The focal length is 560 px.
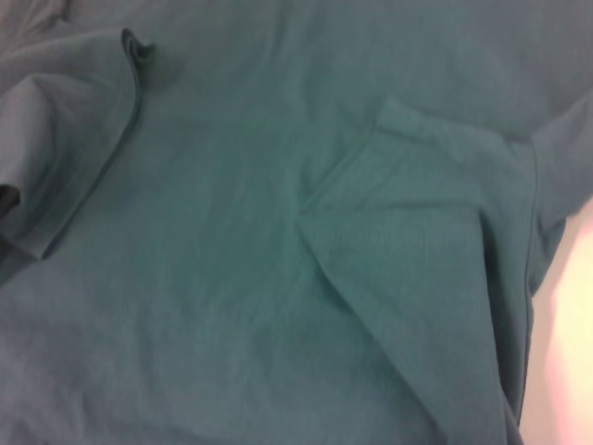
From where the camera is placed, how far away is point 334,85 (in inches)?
13.20

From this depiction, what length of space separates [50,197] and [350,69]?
191mm

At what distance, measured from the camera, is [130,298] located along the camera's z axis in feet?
0.967

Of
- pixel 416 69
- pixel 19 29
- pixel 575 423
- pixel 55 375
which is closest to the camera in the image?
pixel 575 423

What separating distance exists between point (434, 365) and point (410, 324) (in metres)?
0.021

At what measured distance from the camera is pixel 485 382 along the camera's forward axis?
0.790 ft

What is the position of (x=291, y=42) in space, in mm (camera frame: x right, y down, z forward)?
(-6, -115, 356)

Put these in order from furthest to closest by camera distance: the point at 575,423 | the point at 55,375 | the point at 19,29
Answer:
the point at 19,29 > the point at 55,375 > the point at 575,423

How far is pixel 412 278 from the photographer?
0.270 m

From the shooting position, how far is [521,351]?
25.1cm

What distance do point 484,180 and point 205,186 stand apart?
15.1cm

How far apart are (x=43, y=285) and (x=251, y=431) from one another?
14.0cm

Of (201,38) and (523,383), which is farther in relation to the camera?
(201,38)

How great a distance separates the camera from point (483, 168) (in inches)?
11.57

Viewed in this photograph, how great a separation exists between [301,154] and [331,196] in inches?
1.31

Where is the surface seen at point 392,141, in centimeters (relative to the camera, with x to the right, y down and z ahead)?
(5.0, -4.6, 31.1)

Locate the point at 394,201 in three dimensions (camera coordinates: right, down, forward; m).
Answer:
(0.049, -0.012, 0.294)

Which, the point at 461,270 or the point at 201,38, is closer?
the point at 461,270

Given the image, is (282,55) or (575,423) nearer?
(575,423)

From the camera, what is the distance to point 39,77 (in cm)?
36.4

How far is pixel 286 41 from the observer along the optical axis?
1.170 feet

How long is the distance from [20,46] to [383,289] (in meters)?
0.298

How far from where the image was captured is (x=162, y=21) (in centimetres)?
37.8
